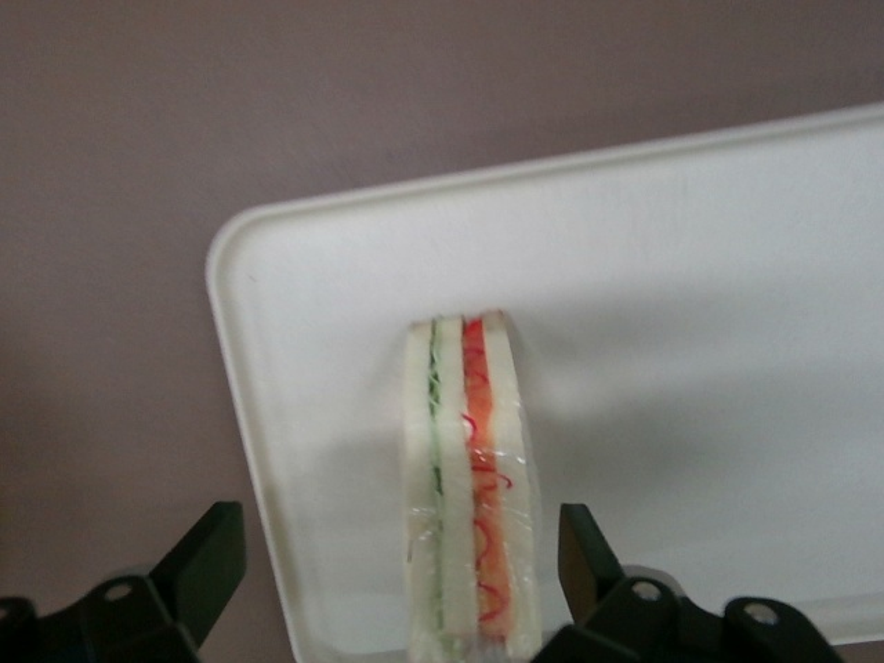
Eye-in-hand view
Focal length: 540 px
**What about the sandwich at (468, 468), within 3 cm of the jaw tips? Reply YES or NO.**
NO

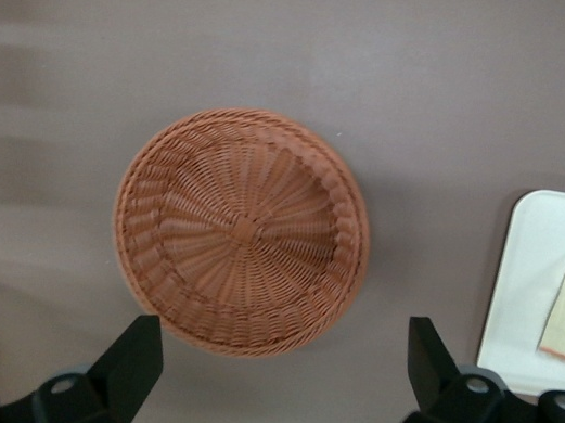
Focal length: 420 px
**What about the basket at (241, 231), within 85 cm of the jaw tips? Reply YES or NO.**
YES

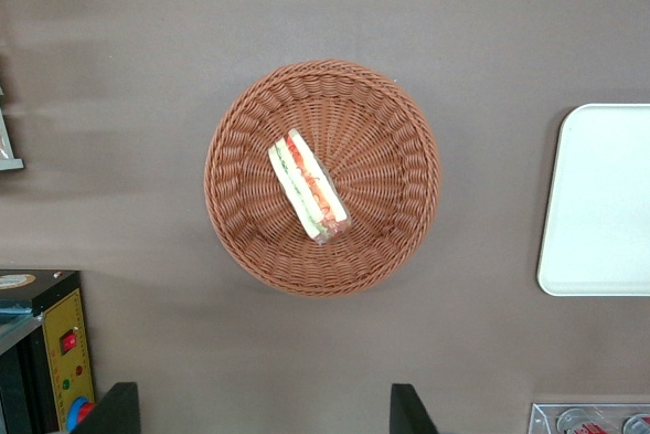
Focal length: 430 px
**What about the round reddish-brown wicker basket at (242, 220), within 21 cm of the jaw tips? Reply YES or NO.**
NO

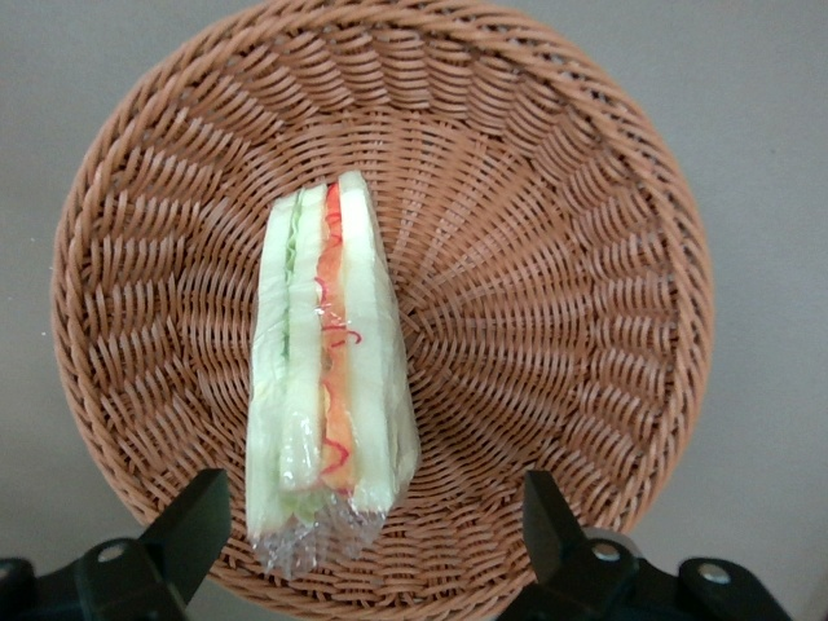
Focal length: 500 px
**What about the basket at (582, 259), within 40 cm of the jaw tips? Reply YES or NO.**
YES

